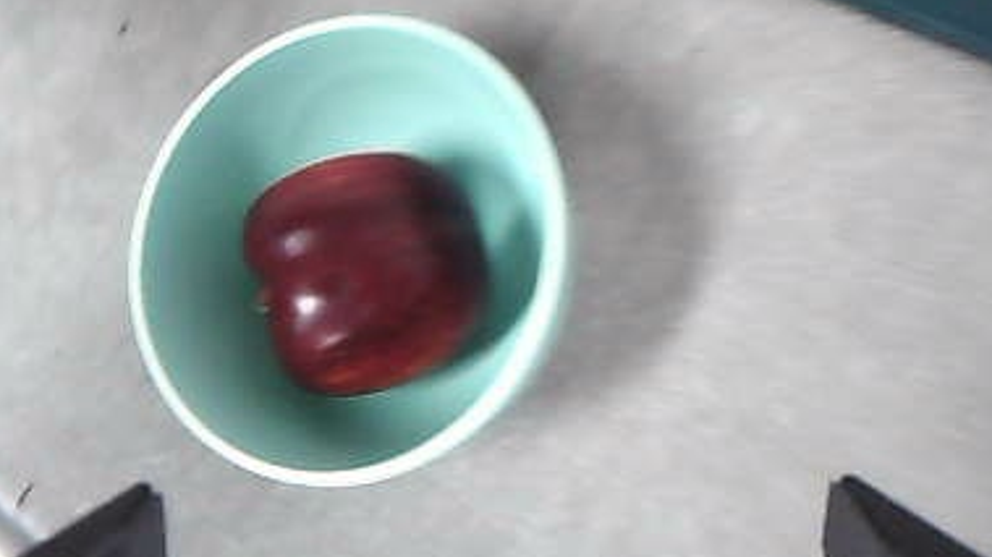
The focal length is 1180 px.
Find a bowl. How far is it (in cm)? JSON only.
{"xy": [365, 82], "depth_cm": 31.4}
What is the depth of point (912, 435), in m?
0.288
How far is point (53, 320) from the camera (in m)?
0.385
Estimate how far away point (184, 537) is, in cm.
35.1
